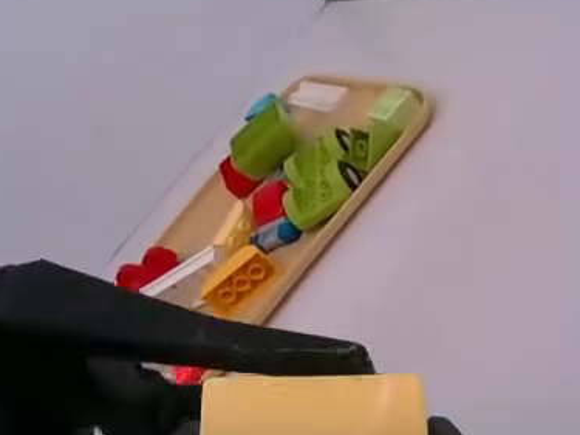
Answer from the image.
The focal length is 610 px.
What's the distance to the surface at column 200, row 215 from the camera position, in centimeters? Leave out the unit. 67.6
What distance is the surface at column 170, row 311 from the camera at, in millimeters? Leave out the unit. 127
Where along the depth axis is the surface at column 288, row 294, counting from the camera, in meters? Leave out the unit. 0.464
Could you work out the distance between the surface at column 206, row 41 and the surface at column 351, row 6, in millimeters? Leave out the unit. 188
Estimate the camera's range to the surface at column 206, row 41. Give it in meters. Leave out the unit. 0.778
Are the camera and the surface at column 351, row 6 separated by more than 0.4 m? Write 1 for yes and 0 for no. 1
